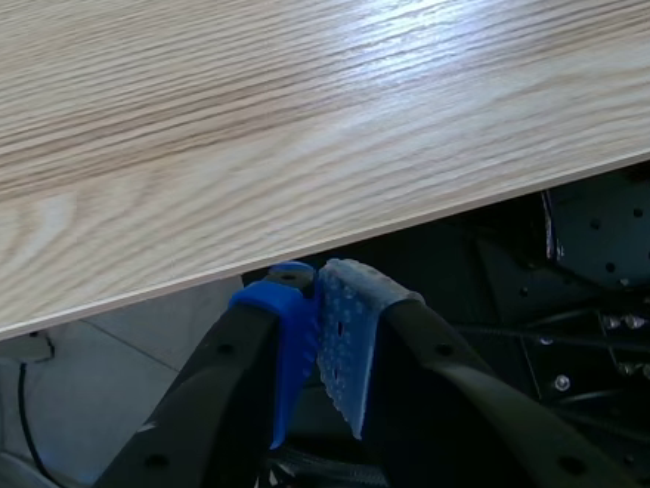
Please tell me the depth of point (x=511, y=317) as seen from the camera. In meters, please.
0.396 m.
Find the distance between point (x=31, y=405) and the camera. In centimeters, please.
84.2 cm.
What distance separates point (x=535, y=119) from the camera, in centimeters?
17.7 cm.
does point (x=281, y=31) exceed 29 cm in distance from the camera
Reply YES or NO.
NO.
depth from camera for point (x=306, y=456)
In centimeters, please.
36.4 cm.
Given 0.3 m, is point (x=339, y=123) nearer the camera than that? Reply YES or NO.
YES.
